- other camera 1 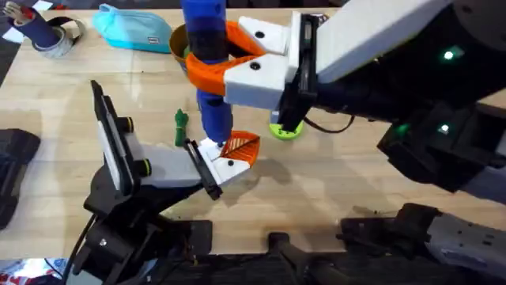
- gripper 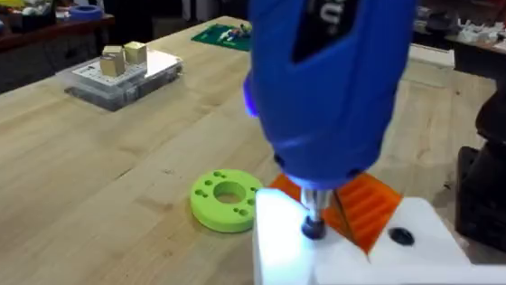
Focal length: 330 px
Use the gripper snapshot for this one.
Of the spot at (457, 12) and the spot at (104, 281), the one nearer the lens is the spot at (104, 281).
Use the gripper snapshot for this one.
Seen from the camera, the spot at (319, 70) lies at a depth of 113 mm.
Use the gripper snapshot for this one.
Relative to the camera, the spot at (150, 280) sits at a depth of 302 mm.
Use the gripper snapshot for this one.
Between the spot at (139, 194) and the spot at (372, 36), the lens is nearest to the spot at (372, 36).
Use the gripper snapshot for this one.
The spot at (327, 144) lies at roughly 126 mm from the camera.
